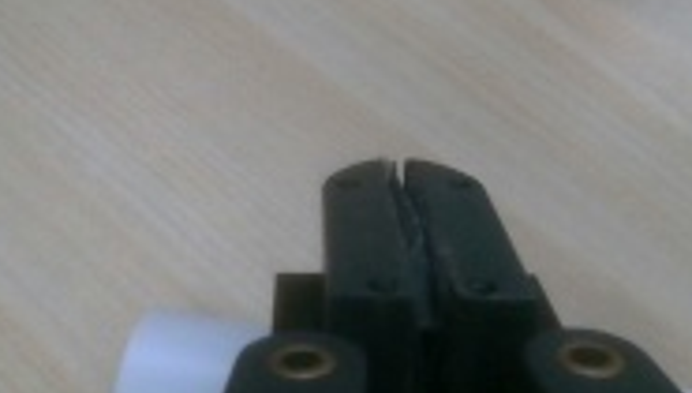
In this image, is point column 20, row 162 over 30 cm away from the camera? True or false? False
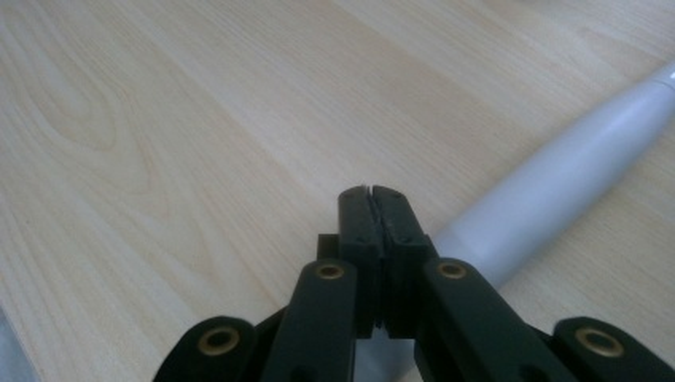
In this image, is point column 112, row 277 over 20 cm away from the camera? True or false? False
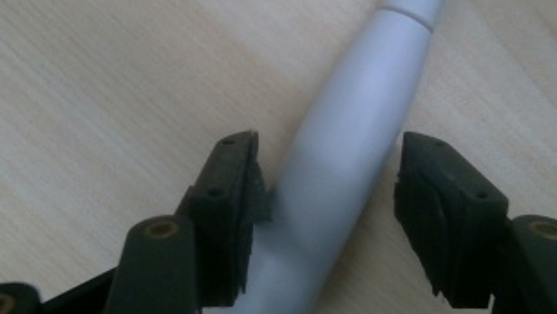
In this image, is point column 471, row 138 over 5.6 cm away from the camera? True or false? True
